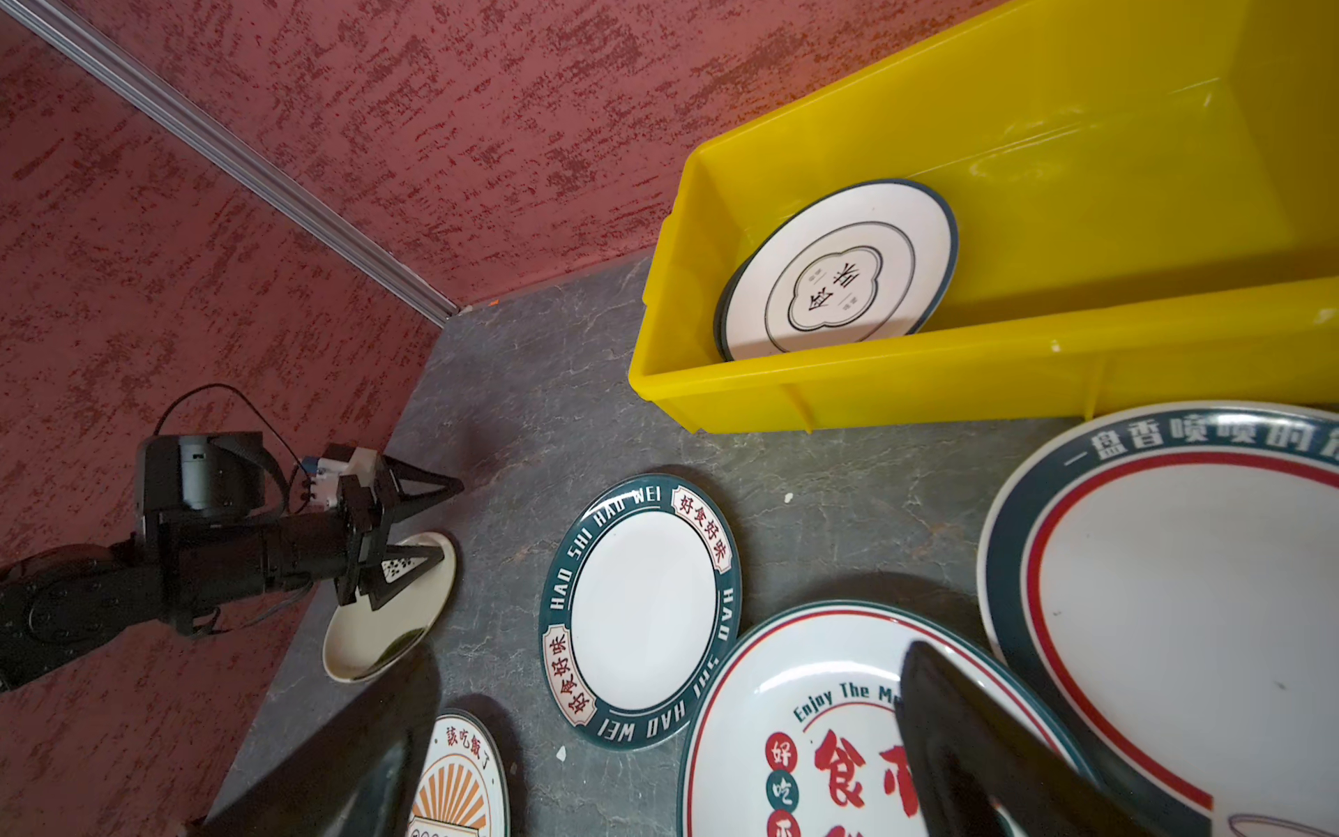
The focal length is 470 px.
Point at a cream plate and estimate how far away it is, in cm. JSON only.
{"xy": [848, 274], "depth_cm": 36.1}
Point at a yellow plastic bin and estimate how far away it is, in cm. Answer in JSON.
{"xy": [1123, 137], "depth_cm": 31.3}
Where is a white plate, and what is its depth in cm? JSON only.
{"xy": [1160, 559], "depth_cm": 21.8}
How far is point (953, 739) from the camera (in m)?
0.077
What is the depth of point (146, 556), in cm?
32.6
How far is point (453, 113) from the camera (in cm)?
51.3
